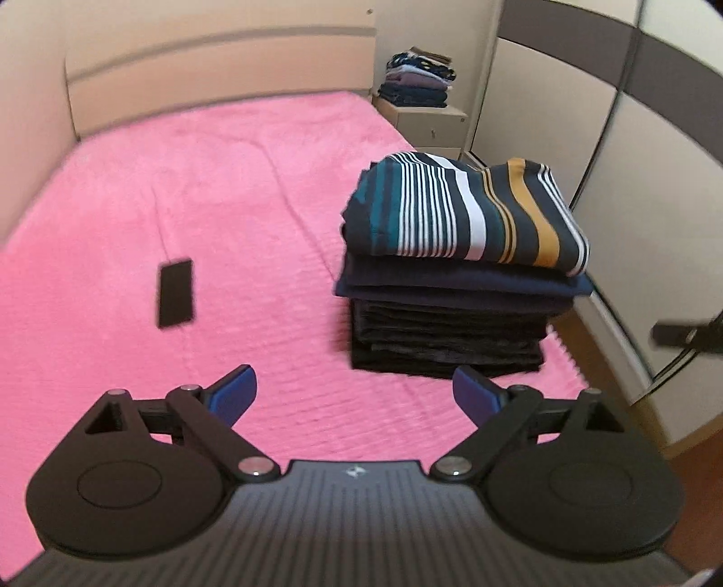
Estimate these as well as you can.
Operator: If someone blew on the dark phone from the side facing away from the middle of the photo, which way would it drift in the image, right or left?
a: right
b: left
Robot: a
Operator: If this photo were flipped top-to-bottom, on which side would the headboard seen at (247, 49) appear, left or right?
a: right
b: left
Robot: b
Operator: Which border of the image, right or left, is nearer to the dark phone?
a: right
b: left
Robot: b
